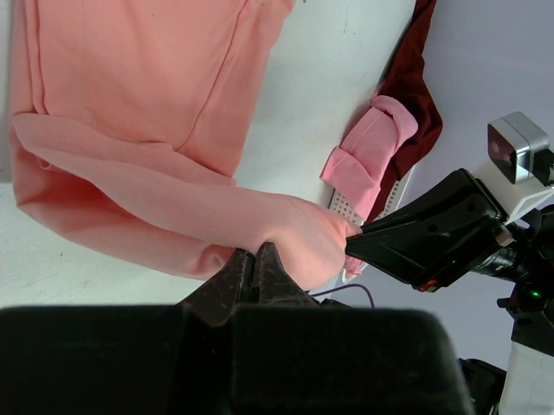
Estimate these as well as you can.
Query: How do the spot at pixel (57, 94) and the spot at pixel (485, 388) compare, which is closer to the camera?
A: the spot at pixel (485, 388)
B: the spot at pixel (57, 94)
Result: B: the spot at pixel (57, 94)
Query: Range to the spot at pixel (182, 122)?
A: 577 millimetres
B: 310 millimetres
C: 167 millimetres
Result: B: 310 millimetres
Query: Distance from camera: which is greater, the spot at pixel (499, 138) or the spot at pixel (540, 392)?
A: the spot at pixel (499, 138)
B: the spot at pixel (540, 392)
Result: B: the spot at pixel (540, 392)
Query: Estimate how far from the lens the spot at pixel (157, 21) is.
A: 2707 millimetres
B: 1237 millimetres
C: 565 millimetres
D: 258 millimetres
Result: D: 258 millimetres
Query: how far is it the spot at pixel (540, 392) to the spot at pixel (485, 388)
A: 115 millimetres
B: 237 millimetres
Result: A: 115 millimetres
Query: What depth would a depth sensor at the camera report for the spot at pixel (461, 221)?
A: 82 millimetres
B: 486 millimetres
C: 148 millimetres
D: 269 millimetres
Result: D: 269 millimetres
